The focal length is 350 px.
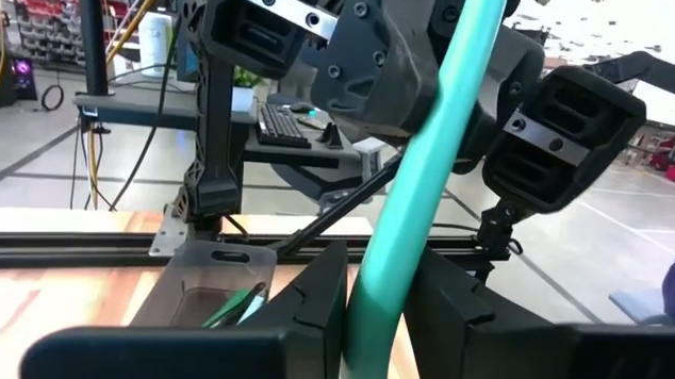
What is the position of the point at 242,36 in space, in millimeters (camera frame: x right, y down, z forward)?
(-44, -71, 161)

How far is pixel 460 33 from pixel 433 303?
0.209 ft

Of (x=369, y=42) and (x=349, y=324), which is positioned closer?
(x=349, y=324)

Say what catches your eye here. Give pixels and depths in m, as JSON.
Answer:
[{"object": "teal handle", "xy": [416, 158], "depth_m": 0.083}]

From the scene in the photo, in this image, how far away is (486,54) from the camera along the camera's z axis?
8.3 centimetres

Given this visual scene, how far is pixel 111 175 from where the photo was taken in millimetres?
2571

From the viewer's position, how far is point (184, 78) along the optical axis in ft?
2.850

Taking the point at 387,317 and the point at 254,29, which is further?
the point at 254,29

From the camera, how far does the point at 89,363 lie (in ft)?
0.120

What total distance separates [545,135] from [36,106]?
504.8 cm

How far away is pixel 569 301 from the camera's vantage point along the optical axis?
210.6cm

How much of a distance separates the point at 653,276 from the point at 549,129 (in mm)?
3413

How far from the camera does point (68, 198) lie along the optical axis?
90.32 inches

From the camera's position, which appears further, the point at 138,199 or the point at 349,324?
the point at 138,199

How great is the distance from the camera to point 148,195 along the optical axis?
8.068 ft

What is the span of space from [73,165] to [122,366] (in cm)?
335.1

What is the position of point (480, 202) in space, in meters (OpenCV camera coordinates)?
(1.432, 0.134, 3.425)

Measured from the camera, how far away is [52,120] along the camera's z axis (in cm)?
351.5
